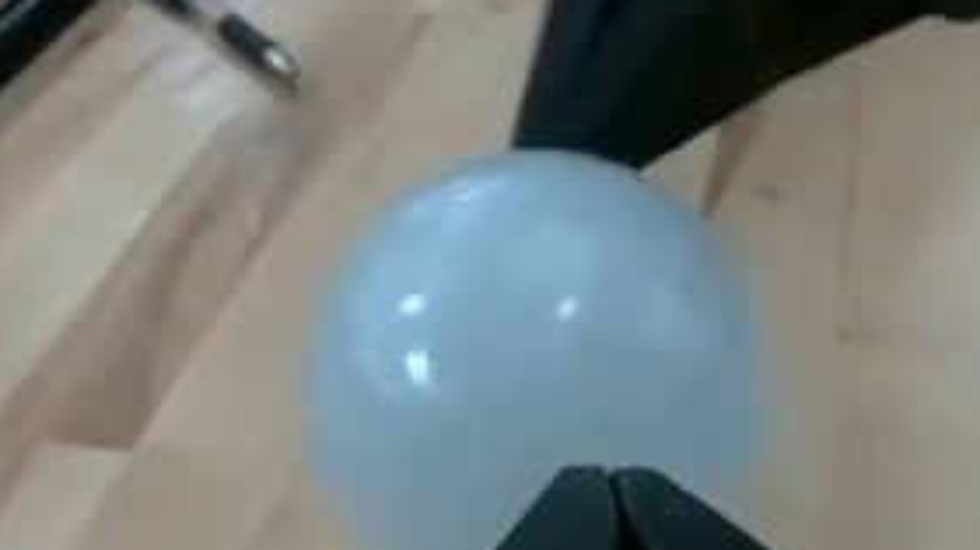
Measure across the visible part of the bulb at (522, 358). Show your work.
Physical size ≈ 5.1 cm
Edge pixels: (313, 428), (738, 287)
Size in the image = √((738 − 313)² + (428 − 287)²) = 448 px
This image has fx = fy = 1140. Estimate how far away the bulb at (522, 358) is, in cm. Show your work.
Distance = focal length × physical size / size in the image = 1140 × 5.1 / 448 = 13.0 cm
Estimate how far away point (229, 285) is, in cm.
35.9
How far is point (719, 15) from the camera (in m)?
0.156
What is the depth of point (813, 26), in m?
0.170
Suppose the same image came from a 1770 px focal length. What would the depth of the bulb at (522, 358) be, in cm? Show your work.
Distance = focal length × physical size / size in the image = 1770 × 5.1 / 448 = 20.1 cm
